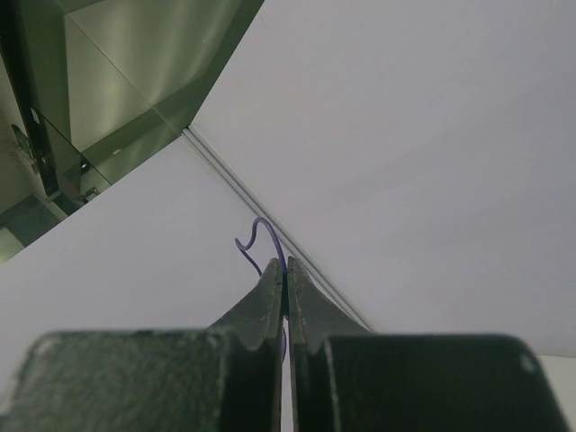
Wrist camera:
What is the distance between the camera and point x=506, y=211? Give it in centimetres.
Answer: I'd estimate 59.5 centimetres.
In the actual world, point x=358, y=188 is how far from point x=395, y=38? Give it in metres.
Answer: About 0.320 metres.
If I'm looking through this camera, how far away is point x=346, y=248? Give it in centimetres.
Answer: It's 93.1 centimetres away.
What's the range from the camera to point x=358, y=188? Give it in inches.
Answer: Depth: 29.9 inches.
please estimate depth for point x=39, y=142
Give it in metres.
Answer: I'd estimate 2.077 metres.
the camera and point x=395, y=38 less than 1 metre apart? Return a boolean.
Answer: true
